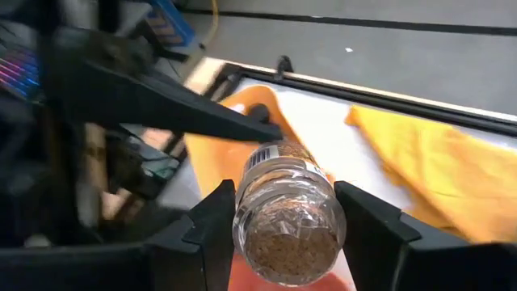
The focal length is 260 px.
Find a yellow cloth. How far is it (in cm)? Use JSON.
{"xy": [456, 172], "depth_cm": 38.1}
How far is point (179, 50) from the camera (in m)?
2.611
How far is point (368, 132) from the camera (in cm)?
48.0
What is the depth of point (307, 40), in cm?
201.5
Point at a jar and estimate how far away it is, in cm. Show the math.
Position in the image: (289, 222)
Opposite edges: (236, 207), (345, 220)
Size in the image = √((345 - 236)² + (220 - 207)²) = 110 px
Physical size ≈ 3.6 cm
Distance from the camera = focal length × physical size / size in the image = 260 × 3.6 / 110 = 8.5 cm
